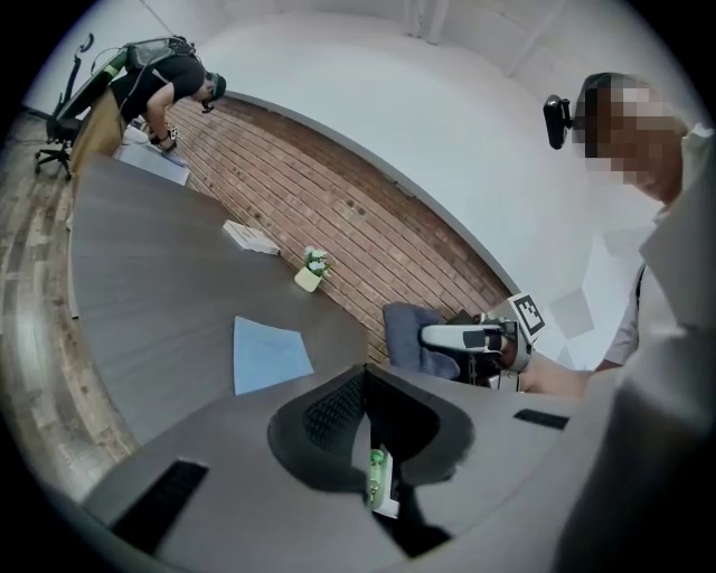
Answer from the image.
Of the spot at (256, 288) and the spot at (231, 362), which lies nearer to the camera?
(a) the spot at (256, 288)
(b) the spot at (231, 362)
(b)
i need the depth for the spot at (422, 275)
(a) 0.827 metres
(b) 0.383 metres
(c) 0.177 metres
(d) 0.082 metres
(a)
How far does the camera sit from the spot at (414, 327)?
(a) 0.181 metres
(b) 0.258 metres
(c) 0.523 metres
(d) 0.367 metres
(a)
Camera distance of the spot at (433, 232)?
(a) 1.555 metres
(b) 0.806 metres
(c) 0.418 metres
(b)
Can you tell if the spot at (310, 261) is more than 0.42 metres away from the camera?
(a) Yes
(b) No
(a)
